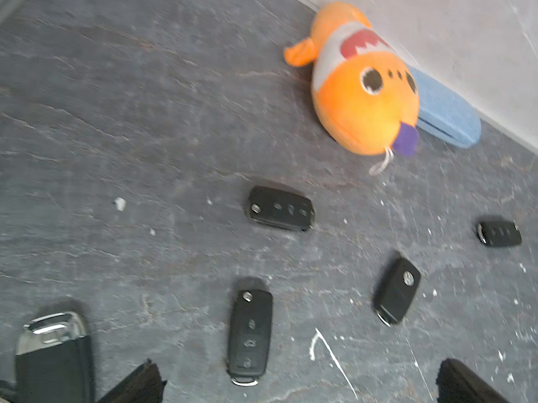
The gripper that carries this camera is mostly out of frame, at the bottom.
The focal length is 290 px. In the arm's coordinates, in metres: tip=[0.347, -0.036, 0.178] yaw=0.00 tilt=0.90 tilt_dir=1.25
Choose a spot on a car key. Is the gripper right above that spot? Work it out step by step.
Car key: pixel (250, 325)
Going straight down, the gripper lands at: (228, 356)
Gap right in the image: about 0.015 m
Gap up in the image: about 0.022 m
Image right, in the arm's axes = (cos(yaw), sin(yaw)) = (cos(0.00), sin(0.00)) = (1.000, 0.000)
Image up, in the arm's axes = (-sin(yaw), cos(yaw)) = (0.000, 1.000)
Move = gap right * image right + gap up * image up = 0.015 * (1.000, 0.000) + 0.022 * (0.000, 1.000) = (0.015, 0.022) m
Target = tip + move = (0.347, -0.036) + (0.015, 0.022) = (0.362, -0.014) m
Length of the move = sqrt(0.015^2 + 0.022^2) = 0.027 m
Lined up (within 0.02 m)? 0.027 >= 0.02, so no
